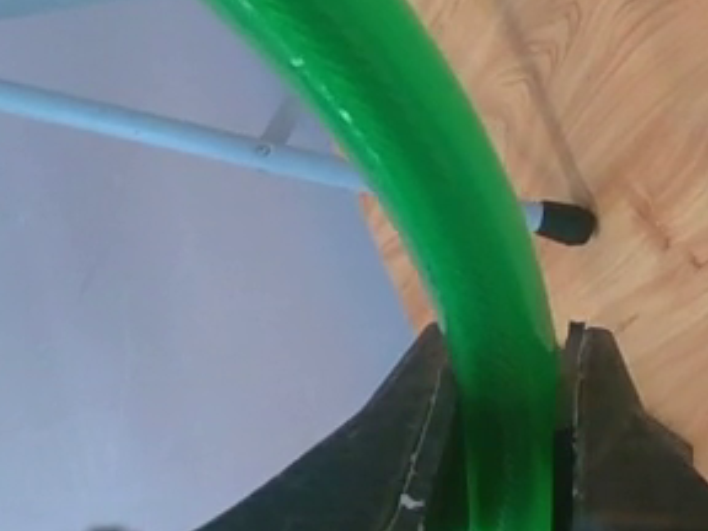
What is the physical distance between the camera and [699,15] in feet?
1.27

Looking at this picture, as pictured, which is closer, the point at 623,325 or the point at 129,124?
the point at 129,124

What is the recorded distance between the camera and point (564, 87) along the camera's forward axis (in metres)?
0.49

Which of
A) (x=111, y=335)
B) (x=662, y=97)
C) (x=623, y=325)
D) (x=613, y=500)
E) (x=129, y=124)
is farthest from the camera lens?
(x=111, y=335)

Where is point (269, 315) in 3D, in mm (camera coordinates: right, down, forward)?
(-57, 36, 794)

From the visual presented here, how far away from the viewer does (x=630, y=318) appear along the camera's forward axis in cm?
49.3

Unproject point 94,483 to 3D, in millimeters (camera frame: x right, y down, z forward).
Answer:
(-164, 141, 737)

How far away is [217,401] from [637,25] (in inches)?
17.60

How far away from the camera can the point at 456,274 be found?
0.10 meters

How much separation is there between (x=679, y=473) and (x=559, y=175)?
0.44 m

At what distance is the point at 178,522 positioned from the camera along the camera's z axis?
2.425 ft

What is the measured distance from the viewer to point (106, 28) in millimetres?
847

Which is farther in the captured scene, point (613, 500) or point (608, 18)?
point (608, 18)

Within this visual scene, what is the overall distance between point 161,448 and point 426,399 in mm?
661

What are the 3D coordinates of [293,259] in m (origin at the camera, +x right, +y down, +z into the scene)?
(-0.040, -0.005, 0.809)

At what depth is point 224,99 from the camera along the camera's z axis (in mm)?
844

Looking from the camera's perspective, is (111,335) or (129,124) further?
(111,335)

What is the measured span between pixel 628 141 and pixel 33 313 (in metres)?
0.46

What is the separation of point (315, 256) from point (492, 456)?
70.3 centimetres

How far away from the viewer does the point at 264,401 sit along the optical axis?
2.538ft

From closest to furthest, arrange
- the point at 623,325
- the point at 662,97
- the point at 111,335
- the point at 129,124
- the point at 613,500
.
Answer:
1. the point at 613,500
2. the point at 662,97
3. the point at 129,124
4. the point at 623,325
5. the point at 111,335

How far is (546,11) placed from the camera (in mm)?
483

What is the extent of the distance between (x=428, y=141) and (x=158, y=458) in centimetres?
69.0
